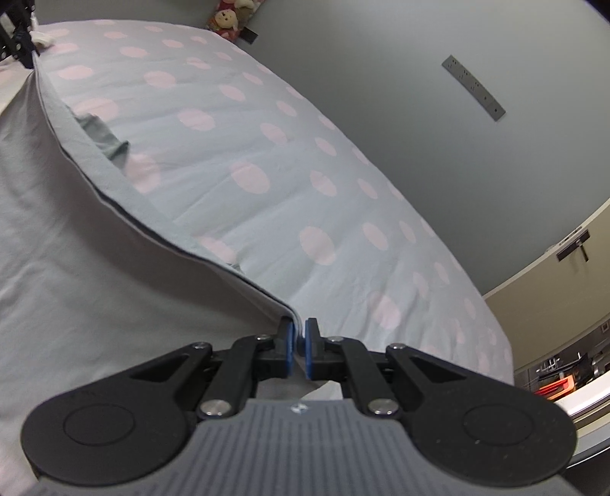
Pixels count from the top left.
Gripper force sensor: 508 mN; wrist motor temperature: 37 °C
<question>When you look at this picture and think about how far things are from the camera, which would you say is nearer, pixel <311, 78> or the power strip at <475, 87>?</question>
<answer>power strip at <475, 87></answer>
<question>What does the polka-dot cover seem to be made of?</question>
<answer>It seems to be made of soft woven fabric.</answer>
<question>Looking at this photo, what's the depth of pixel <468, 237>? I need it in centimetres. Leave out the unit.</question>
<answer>138.5</answer>
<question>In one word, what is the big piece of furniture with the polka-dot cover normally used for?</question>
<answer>Sleeping</answer>
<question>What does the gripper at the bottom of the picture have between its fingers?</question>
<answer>It is pinching the edge of a piece of grey fabric.</answer>
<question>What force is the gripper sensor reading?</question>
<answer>508 mN</answer>
